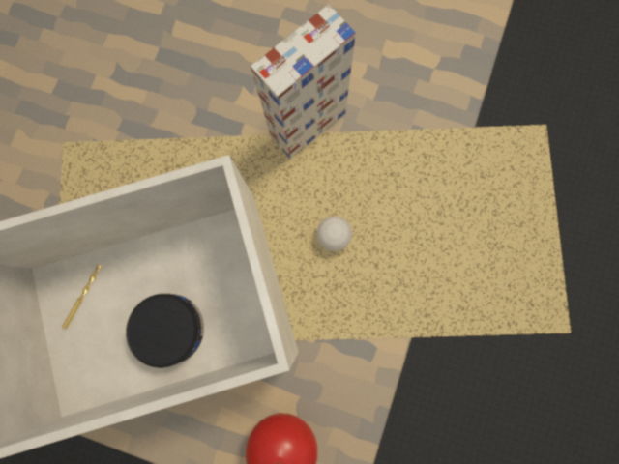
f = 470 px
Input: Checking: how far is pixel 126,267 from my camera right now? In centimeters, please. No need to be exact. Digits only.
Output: 59
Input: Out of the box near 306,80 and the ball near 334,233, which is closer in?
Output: box
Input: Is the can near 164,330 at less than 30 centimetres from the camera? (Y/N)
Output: N
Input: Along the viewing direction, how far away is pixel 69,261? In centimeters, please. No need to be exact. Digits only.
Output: 59
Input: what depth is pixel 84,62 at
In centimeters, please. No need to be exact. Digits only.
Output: 64
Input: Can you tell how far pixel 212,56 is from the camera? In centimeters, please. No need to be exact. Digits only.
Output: 63
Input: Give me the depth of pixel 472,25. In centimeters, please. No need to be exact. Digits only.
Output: 63
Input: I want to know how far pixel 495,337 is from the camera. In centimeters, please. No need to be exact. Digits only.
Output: 144
